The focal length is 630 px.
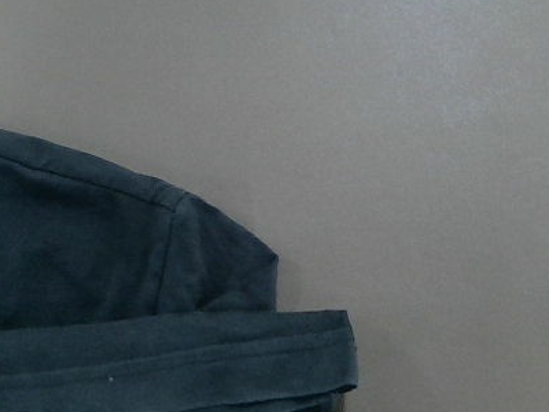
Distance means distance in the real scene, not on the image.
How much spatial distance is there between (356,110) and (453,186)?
2.10 inches

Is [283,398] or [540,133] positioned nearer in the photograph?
[283,398]

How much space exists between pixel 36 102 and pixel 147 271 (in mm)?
99

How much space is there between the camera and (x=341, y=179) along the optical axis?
0.28 metres

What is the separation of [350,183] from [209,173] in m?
0.06

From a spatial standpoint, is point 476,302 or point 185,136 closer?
point 476,302

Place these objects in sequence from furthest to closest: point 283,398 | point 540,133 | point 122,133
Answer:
point 122,133 → point 540,133 → point 283,398

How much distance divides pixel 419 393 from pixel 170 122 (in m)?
0.16

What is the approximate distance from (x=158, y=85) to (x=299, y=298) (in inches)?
4.61

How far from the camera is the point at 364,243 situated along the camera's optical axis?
0.881ft

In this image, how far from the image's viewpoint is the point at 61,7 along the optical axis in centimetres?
30.6

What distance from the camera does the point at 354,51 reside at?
287 millimetres

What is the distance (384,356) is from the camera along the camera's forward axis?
258 millimetres

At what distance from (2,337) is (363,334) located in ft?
0.49

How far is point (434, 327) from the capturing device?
10.17 inches

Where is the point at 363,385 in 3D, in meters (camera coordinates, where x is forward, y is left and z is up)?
(0.257, -0.036, -0.073)

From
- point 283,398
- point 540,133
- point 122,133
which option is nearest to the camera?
point 283,398

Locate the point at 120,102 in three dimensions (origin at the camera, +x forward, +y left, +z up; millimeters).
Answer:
(294, 71, 48)

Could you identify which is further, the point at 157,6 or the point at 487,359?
the point at 157,6

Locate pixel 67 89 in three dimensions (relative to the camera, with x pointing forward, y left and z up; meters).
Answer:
(0.298, 0.097, 0.054)

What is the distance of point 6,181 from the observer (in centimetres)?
28.5

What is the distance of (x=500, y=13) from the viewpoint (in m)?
0.28

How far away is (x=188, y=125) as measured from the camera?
28.8 centimetres
